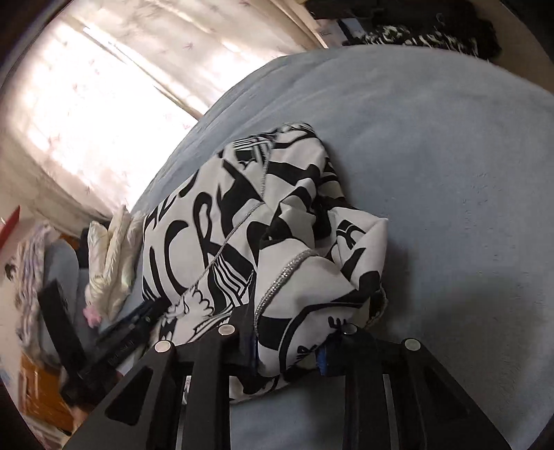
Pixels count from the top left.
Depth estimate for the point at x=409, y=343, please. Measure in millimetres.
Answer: 68 millimetres
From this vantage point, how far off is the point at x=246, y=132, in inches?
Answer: 20.8 inches
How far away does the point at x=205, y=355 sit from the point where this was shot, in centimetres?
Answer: 6.7 centimetres
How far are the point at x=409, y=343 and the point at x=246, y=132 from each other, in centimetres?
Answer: 58.1 centimetres
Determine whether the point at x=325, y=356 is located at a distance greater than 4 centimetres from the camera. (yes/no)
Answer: yes
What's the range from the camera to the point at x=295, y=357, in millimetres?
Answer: 79 millimetres
